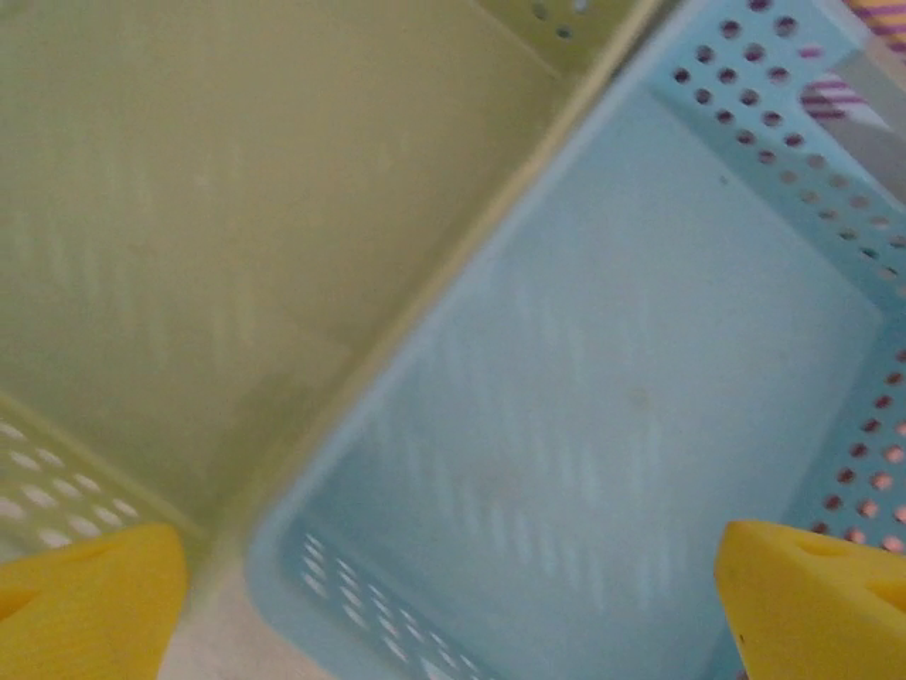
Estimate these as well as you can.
Need to move the gripper toward the light blue perforated plastic basket at x=609, y=397 — which way sideways should it go?
Answer: Right
Relative to the light blue perforated plastic basket at x=609, y=397, is the pale green perforated plastic basket at x=213, y=241 up or down in the image?
Answer: Up
Will a move to the left bring the gripper farther from the pale green perforated plastic basket at x=213, y=241?
Answer: No
Would a 30 centimetres forward shift leave the gripper's fingertips beyond the pale green perforated plastic basket at x=213, y=241?
Answer: Yes
